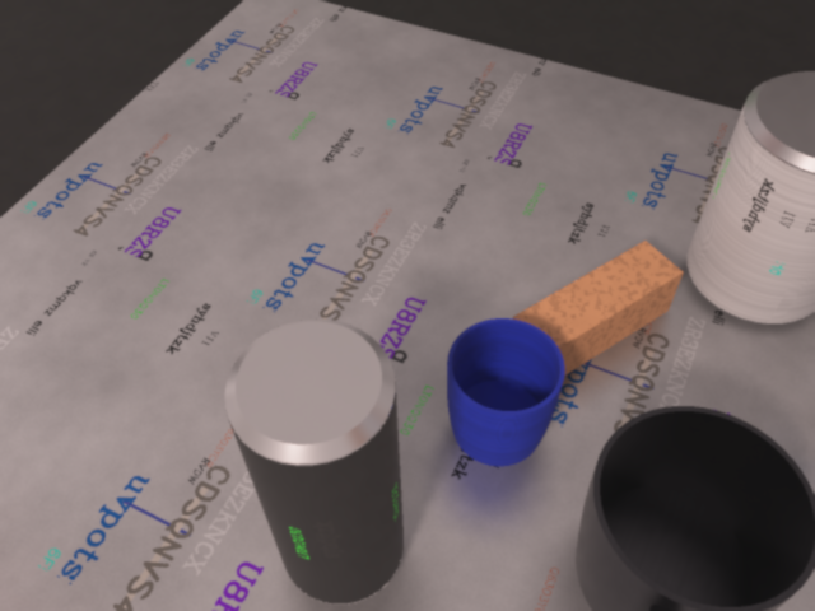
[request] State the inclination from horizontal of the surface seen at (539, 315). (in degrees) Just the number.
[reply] 0
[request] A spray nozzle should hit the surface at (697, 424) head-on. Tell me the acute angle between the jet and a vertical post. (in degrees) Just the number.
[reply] 89
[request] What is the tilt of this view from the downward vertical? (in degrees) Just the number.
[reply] 38
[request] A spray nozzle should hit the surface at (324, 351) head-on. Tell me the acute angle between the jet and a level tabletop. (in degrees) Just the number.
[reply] 90
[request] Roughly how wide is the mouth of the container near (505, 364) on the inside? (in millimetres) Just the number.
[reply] 47
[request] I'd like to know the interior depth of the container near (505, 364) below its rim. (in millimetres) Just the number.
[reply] 45
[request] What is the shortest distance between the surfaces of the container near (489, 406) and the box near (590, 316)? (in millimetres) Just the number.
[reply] 5
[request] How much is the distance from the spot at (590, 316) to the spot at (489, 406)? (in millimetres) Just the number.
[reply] 65
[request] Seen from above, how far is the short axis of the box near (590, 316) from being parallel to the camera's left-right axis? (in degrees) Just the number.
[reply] 57
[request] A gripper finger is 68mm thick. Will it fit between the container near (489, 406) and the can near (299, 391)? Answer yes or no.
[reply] No
